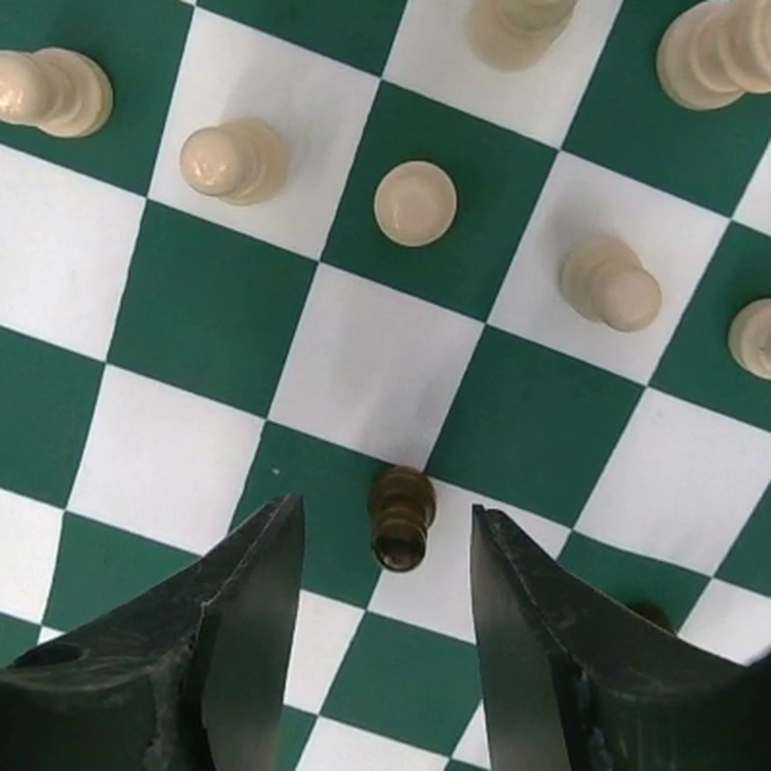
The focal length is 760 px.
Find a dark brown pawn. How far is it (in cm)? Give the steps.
Position in the image: (401, 500)
Opposite edges: (371, 519), (434, 519)
Apparent span = 434 - 371 = 63 px
True span ~ 1.4 cm
Distance from the camera = focal length * true span / apparent span = 760 * 1.4 / 63 = 16.9 cm
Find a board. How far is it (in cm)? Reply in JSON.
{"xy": [98, 356], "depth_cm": 16.4}
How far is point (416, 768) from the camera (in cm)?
20.1
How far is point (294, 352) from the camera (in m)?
0.162
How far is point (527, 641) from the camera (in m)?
0.085
